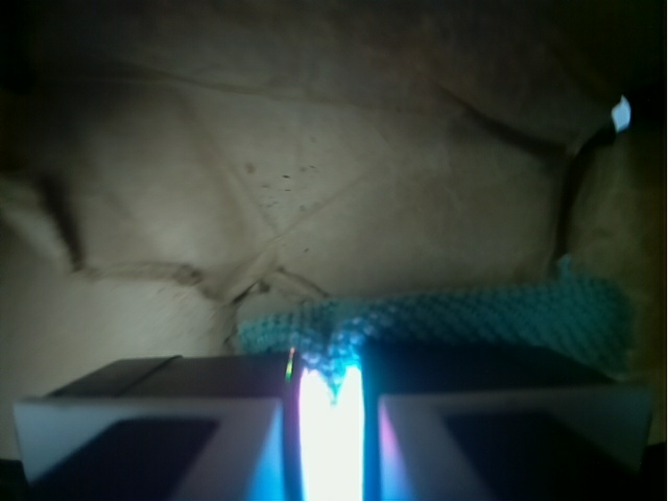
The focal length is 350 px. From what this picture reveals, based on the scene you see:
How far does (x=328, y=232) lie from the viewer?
0.304ft

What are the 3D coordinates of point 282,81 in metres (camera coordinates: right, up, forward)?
(-0.009, 0.046, 0.091)

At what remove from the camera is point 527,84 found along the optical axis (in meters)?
0.074

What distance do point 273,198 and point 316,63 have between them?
3.7 centimetres

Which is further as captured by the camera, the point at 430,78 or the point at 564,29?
the point at 430,78

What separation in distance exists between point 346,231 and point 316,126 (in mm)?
30

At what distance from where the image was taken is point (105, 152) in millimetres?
90

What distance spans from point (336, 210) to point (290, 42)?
4.4 centimetres

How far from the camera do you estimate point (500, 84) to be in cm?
7.8

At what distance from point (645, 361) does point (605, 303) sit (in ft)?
0.061

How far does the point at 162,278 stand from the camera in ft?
0.313

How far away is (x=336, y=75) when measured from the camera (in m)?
0.089

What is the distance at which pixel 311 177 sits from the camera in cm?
9.4

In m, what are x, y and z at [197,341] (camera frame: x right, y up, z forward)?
(-0.033, -0.024, 0.095)

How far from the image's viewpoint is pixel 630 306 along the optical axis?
0.075 meters

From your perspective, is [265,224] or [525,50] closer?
[525,50]

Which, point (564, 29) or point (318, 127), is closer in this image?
point (564, 29)

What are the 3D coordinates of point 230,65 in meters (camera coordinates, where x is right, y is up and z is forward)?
(-0.023, 0.050, 0.089)

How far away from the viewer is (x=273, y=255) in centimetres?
9.3
